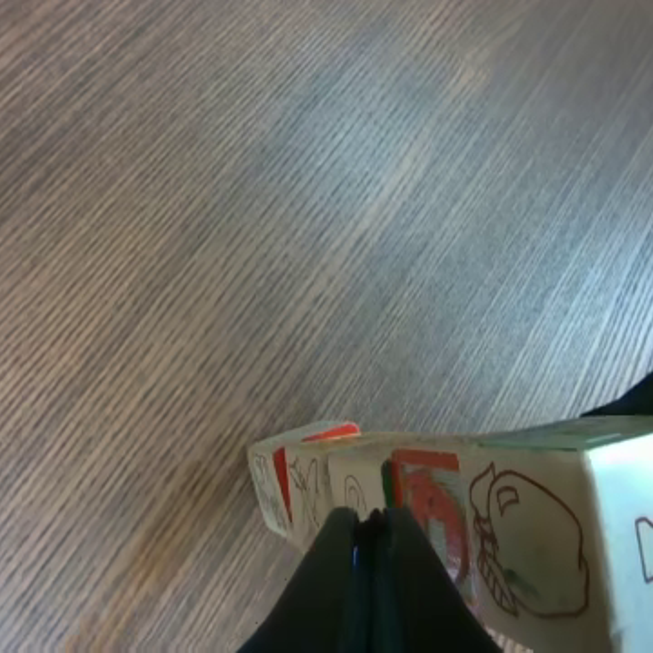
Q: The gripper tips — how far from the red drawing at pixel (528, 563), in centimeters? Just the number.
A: 2.6
